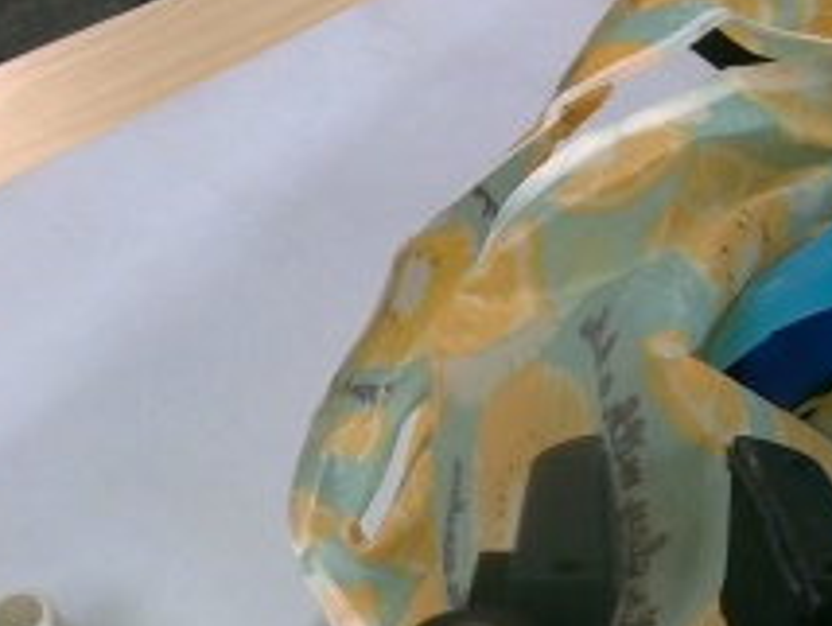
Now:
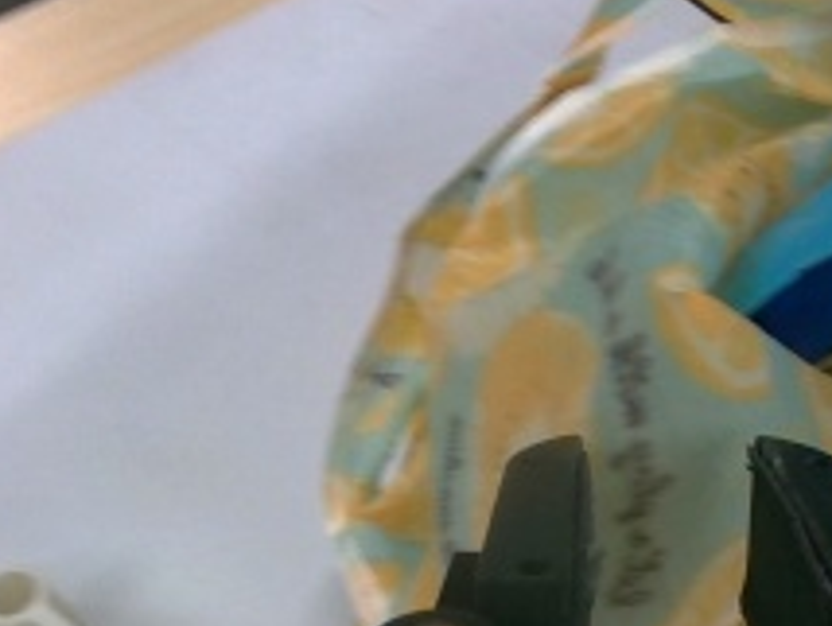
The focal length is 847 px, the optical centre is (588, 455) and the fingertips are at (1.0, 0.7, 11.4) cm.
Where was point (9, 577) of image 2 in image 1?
[15, 599]
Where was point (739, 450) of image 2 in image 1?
[719, 490]
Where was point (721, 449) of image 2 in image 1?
[710, 507]
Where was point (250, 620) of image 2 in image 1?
out of view
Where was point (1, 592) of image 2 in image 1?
[7, 614]
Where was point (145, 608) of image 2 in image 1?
out of view
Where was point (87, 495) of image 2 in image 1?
[90, 520]
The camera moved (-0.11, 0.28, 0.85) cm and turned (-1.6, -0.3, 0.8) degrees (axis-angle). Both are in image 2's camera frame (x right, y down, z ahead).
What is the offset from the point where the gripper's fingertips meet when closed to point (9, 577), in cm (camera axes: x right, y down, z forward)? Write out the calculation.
In image 1: (15, 599)
Lens distortion: small
Corrected for the turn = (15, 599) rotated by (1.6, 0.3, -0.8) degrees = (26, 582)
Shift in x = 26 − 9 = 17 px
Pixels from centre = 26 − 588 = -562 px
Depth = (focal length × move right − pixels from centre × move ahead) ÷ shift = (847 × (-0.11) − (-562) × 0.85) ÷ 17 = (-93.17 − (-477.7)) ÷ 17 = 384.53 ÷ 17 = 22.6 cm
Right of the camera ≈ -15.6 cm
Down from the camera ≈ 3.3 cm
Offset = (right, down, depth) − fingertips = (-15.6, 3.3, 22.6) − (1.0, 0.7, 11.4) = (-16.6, 2.6, 11.2) cm
Would the fingertips close on that exact spot? no
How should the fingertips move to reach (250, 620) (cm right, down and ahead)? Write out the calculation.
In image 1: out of view, so can't triangulate
Depth ≈ 27.3 cm
Right of the camera = (x − centre x) × depth ÷ focal length = (250 − 588) × 27.3 ÷ 847 = -10.9 cm
Down from the camera = (y − centre y) × depth ÷ focal length = (620 − 455) × 27.3 ÷ 847 = 5.3 cm
Offset = (right, down, depth) − fingertips = (-10.9, 5.3, 27.3) − (1.0, 0.7, 11.4) = (-11.9, 4.6, 15.9) cm
Would the fingertips close on that exact spot? no
